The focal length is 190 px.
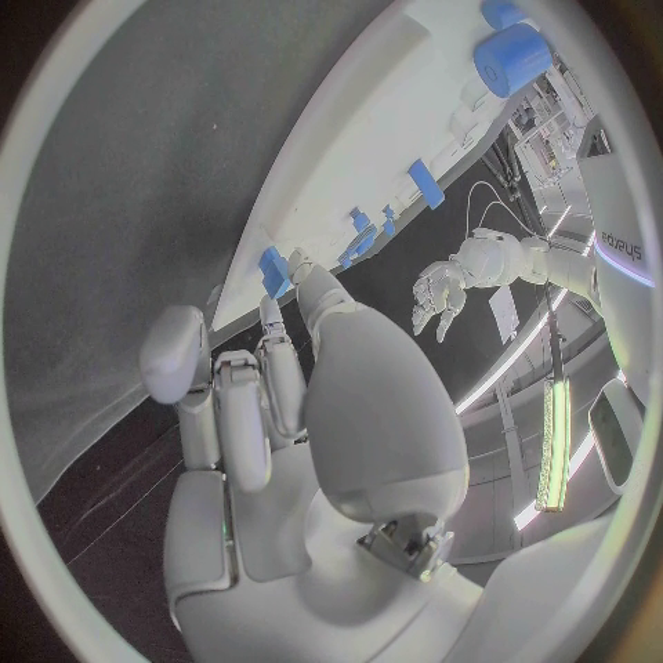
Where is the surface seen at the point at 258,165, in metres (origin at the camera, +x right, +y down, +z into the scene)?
(-0.029, -0.058, 0.065)

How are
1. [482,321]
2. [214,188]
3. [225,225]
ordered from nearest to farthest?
1. [214,188]
2. [225,225]
3. [482,321]

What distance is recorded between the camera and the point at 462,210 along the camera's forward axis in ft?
2.092

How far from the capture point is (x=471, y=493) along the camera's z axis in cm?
165.5

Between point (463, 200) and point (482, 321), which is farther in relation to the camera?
point (482, 321)

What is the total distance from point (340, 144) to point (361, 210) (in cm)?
9.6

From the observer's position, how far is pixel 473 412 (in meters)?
2.320

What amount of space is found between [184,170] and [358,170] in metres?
0.084

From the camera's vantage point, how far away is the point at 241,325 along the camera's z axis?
24.1 centimetres

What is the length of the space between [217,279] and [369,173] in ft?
0.372

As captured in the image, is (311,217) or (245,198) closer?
(245,198)

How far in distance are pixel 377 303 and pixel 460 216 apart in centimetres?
61.2

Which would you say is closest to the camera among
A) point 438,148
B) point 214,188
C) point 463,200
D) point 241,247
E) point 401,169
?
point 214,188

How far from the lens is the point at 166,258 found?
62 mm

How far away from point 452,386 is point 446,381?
5.8 cm

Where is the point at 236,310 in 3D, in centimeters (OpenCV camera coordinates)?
(-8.8, -1.6, 17.2)

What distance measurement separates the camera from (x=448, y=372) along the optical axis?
108.6 centimetres

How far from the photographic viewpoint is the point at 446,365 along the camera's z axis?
1083mm

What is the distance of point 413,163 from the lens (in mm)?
127

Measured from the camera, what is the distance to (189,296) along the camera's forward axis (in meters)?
0.098

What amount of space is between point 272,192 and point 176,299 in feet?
0.244

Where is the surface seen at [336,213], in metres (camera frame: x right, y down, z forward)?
(0.008, -0.065, 0.119)
